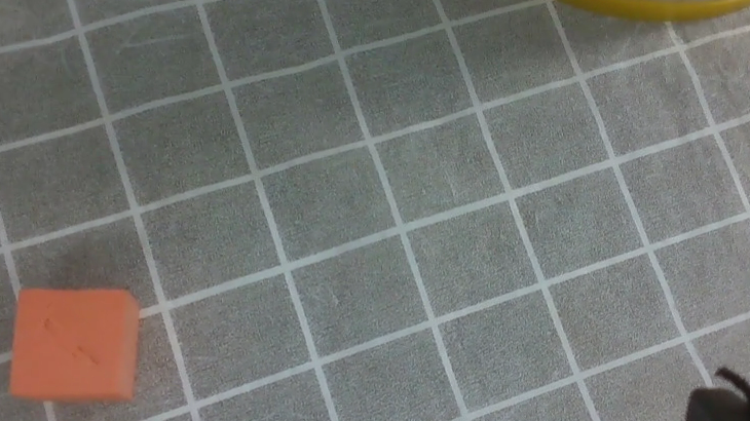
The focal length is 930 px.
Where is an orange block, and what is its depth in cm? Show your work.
Pixel: (78, 324)
Edges: (74, 401), (75, 291)
Span in pixels = √((75 - 74)² + (401 - 291)²) = 110 px
Physical span ≈ 3.6 cm
Distance from the camera = focal length · physical span / span in pixels = 930 · 3.6 / 110 = 30.4 cm
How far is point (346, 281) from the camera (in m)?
0.364
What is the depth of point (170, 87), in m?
0.373
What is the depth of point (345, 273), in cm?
36.4
